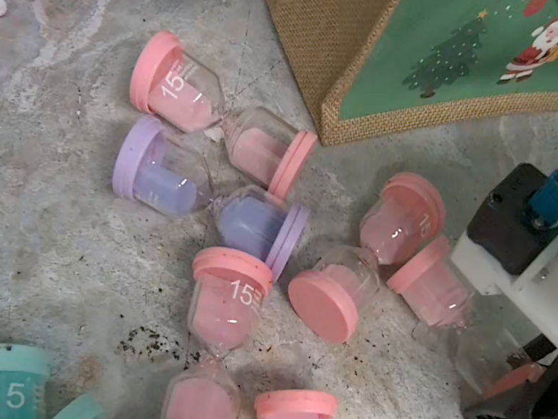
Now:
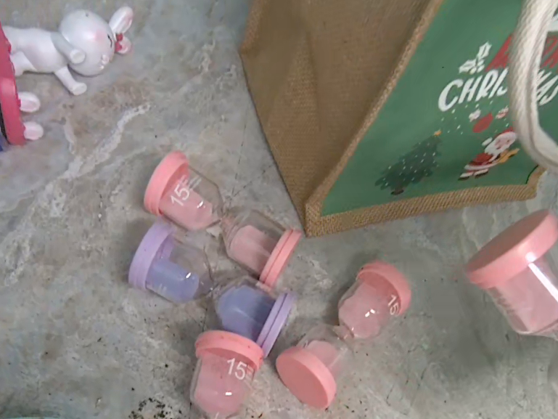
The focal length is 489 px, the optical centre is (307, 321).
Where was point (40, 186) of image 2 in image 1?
[5, 76]
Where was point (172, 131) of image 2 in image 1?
[163, 14]
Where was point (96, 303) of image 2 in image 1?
[77, 216]
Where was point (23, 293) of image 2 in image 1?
out of view
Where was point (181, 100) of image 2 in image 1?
out of view
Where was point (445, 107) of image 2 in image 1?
out of view
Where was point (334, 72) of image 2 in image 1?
out of view
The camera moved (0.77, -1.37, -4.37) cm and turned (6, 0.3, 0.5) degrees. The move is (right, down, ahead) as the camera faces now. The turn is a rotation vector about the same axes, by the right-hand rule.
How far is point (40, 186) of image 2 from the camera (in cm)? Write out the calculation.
In image 1: (5, 76)
Lens distortion: small, but non-square pixels can throw off triangulation
Depth by eye ~ 33.1 cm
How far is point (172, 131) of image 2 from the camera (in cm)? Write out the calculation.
In image 1: (163, 14)
Lens distortion: small, but non-square pixels can throw off triangulation
Depth by eye ~ 38.2 cm
